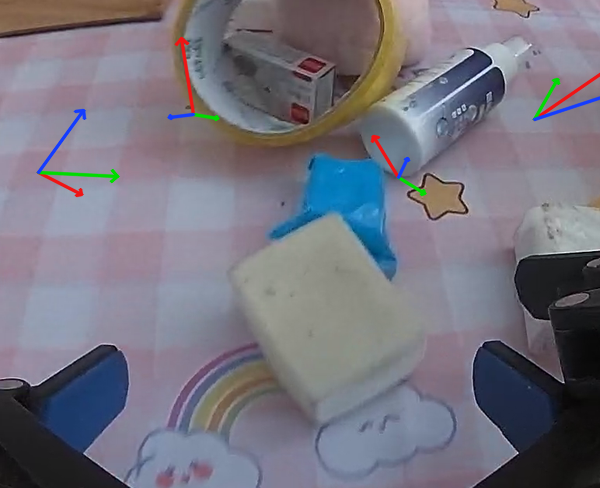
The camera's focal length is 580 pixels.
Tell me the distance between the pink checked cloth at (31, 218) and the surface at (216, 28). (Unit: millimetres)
115 millimeters
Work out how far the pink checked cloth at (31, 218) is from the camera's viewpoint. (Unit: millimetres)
227 millimeters
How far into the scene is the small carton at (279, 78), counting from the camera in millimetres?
249 millimeters
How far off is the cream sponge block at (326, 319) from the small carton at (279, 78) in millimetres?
126 millimeters
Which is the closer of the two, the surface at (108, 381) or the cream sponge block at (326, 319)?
The surface at (108, 381)
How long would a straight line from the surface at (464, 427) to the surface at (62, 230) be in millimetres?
169 millimeters
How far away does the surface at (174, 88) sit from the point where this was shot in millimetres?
281 millimeters
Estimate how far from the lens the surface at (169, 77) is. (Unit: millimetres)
287 millimeters
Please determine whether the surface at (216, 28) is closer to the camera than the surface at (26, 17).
Yes
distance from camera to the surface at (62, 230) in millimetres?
223 millimeters
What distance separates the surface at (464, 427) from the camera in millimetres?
175 millimeters
